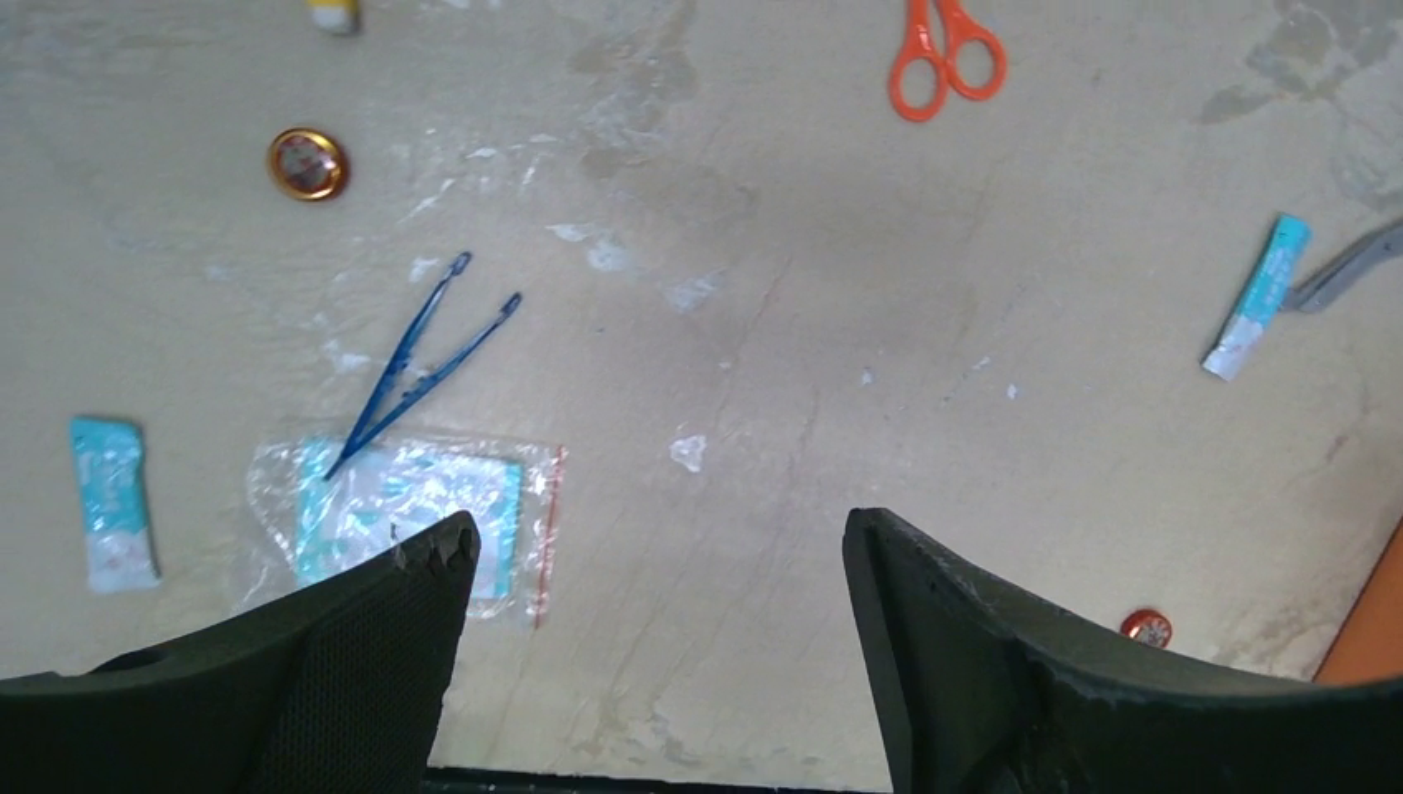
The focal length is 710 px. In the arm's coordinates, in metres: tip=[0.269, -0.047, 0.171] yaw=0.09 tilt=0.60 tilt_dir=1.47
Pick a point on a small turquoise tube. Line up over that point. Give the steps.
Small turquoise tube: pixel (1259, 305)
Going straight down, the gripper lands at: (641, 372)
Gap right in the image ~ 0.286 m
Gap up in the image ~ 0.028 m
Image right, in the arm's axes = (cos(yaw), sin(yaw)) = (cos(0.09), sin(0.09)) = (0.996, 0.090)
Image up, in the arm's axes = (-sin(yaw), cos(yaw)) = (-0.090, 0.996)
Move = gap right * image right + gap up * image up = 0.286 * (0.996, 0.090) + 0.028 * (-0.090, 0.996) = (0.282, 0.054) m
Target = tip + move = (0.269, -0.047) + (0.282, 0.054) = (0.551, 0.007) m
Distance to move = sqrt(0.282**2 + 0.054**2) = 0.287 m
Lined up before moving (within 0.02 m)? 0.287 >= 0.02, so no
